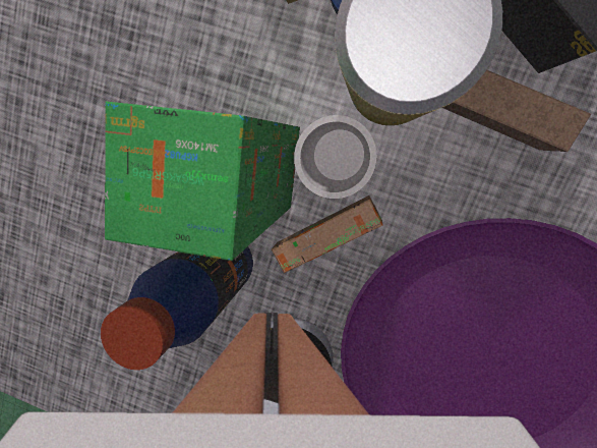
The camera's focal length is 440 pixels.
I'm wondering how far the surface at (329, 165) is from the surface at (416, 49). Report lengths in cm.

14.4

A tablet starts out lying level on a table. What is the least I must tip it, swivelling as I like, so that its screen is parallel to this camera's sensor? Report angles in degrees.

14

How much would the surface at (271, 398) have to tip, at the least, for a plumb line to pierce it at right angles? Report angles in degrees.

90

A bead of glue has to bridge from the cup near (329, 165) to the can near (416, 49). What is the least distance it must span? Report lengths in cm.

0.5

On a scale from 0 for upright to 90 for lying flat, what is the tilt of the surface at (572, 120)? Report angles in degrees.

90

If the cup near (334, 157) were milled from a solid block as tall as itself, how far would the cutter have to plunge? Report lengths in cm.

4.0

